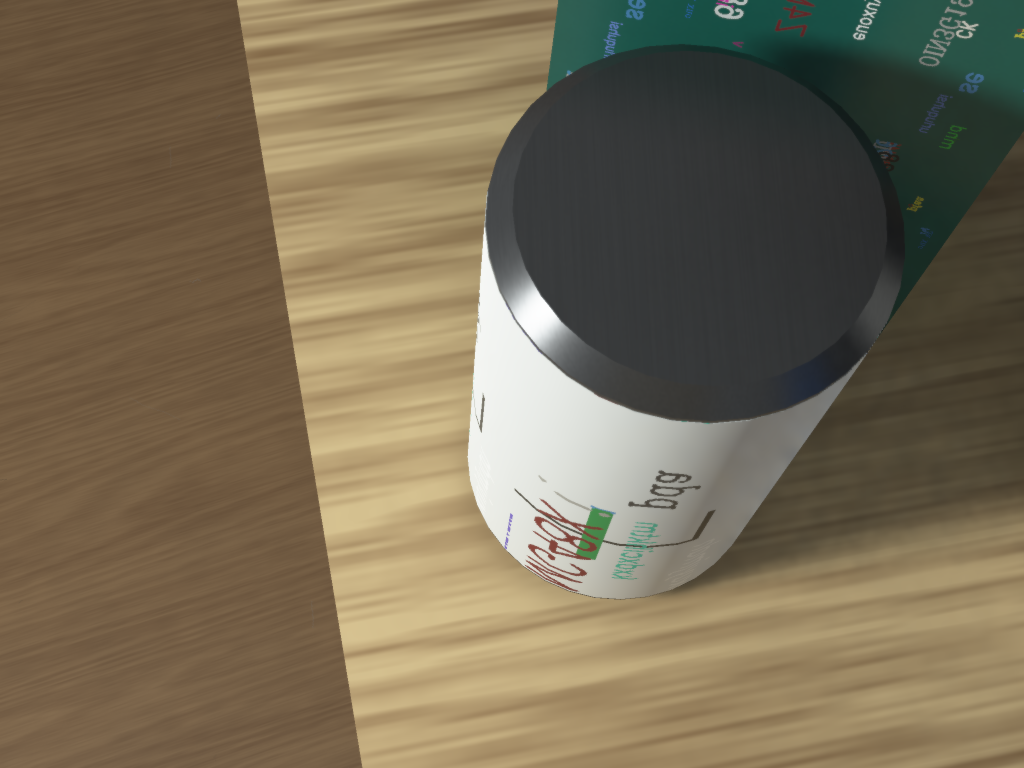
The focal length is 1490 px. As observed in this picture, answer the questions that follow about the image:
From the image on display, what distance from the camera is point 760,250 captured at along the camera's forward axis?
0.227m

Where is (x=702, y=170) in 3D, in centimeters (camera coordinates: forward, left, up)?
(23.1, -3.0, 3.3)

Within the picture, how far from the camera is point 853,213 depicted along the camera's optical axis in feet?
0.755

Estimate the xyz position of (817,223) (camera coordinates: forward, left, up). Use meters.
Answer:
(0.229, -0.047, 0.025)

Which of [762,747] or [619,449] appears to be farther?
[762,747]

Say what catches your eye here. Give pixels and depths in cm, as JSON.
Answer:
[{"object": "can", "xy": [668, 309], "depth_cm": 22.2}]

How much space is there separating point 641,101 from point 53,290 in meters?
0.921

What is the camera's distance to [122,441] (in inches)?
41.16

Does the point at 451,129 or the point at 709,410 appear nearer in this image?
the point at 709,410

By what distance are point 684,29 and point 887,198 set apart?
0.052 meters

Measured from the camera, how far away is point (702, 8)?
25.4 centimetres

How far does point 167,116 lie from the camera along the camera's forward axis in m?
1.143

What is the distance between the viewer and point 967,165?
279 mm

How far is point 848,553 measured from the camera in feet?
1.106

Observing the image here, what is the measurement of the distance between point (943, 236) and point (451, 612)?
0.432ft

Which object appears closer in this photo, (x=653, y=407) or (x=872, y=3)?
(x=653, y=407)

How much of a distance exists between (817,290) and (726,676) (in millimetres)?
127

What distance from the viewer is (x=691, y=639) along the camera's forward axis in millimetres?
328
